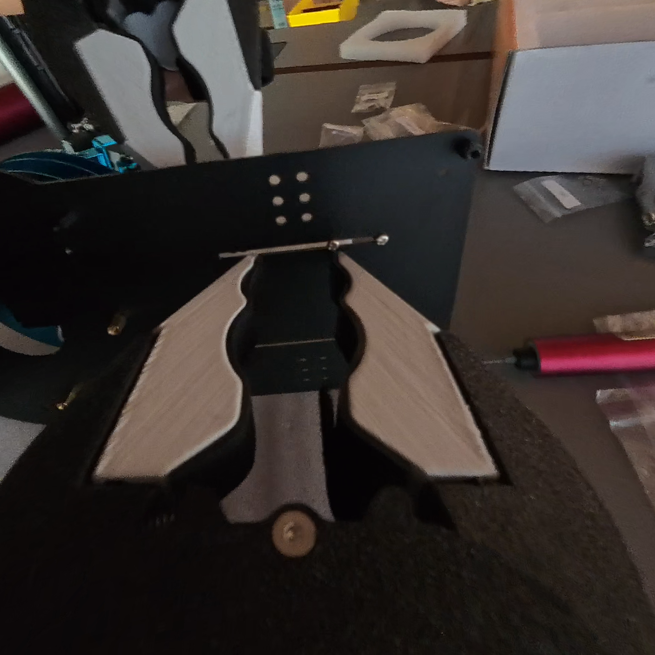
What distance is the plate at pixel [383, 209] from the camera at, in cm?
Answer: 14.1cm
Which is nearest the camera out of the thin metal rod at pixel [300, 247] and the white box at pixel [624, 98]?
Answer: the thin metal rod
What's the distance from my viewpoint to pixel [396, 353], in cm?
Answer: 9.0cm
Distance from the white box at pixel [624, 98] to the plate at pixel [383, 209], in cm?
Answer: 21.3cm
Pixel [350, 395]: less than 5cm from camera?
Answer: no
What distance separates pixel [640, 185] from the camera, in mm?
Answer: 254mm
